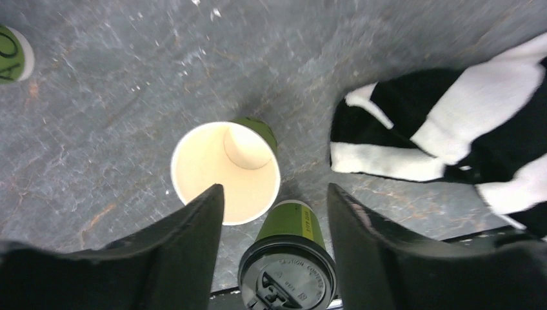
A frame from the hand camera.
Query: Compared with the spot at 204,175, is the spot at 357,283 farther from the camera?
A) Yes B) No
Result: B
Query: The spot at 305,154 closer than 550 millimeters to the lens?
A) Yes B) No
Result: A
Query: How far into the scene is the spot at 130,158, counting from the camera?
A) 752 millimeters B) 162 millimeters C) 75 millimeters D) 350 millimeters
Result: D
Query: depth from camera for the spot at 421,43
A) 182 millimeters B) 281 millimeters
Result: B
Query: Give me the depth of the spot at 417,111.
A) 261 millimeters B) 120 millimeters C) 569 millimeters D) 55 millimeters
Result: A
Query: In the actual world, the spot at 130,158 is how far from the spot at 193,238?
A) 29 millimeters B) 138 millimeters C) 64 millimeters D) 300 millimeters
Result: D
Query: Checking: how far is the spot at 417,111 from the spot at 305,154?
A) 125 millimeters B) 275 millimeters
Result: A
